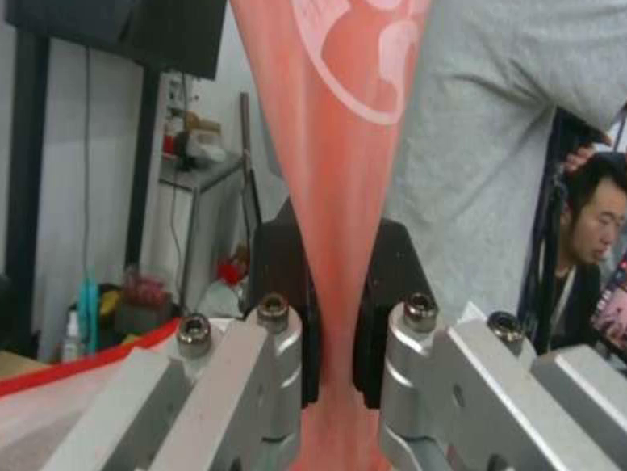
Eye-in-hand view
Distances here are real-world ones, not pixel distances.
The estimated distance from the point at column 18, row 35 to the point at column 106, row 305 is 0.61 meters.
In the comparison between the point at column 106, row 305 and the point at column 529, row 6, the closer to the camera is the point at column 529, row 6.
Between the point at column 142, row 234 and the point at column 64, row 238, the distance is 0.36 meters.
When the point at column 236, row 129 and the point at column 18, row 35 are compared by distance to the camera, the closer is the point at column 18, row 35.
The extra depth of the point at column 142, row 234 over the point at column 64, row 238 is 0.35 meters.
